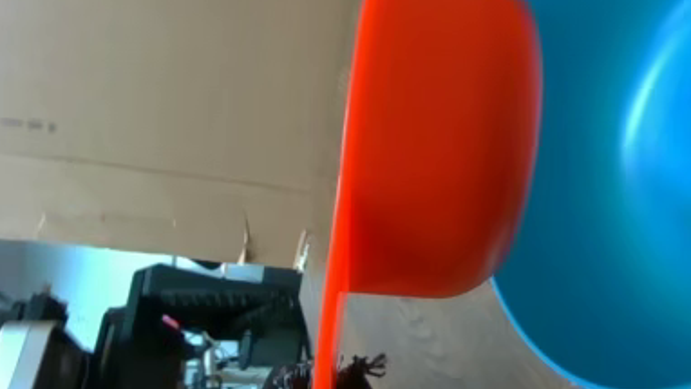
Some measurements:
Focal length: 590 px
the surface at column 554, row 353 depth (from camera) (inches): 7.6
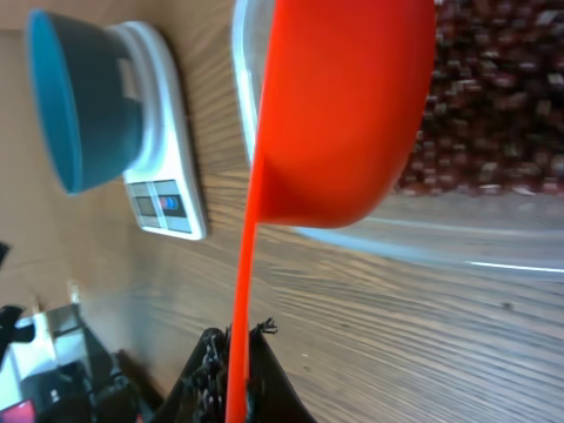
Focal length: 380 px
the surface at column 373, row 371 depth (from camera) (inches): 9.6
